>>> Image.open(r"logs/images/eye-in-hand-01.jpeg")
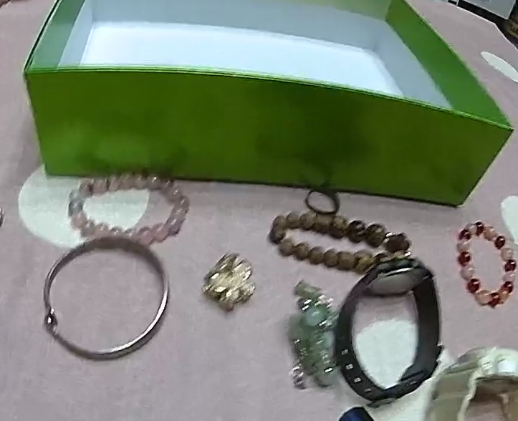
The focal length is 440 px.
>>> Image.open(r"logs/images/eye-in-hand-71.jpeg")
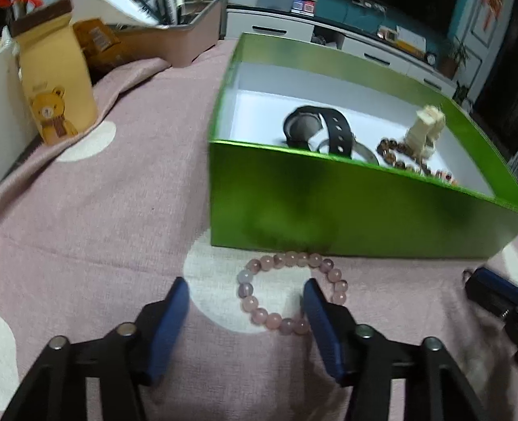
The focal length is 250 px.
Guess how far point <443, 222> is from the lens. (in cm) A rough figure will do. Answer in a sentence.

I'd estimate 12 centimetres.

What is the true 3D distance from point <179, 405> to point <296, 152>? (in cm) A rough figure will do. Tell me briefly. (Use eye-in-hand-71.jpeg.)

roughly 12 centimetres

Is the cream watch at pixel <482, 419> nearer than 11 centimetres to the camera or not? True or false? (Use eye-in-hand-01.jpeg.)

False.

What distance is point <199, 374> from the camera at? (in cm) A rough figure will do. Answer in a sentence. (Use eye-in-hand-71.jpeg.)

Its depth is about 10 centimetres.

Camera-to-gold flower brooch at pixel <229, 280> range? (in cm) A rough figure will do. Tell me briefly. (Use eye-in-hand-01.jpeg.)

20 centimetres or so.

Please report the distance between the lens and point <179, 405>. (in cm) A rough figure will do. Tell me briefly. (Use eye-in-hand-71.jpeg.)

Close to 8 centimetres.

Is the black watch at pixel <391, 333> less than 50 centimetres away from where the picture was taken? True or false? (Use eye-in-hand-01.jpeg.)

True.

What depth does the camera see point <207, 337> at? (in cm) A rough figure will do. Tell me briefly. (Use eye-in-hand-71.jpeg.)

About 11 centimetres.

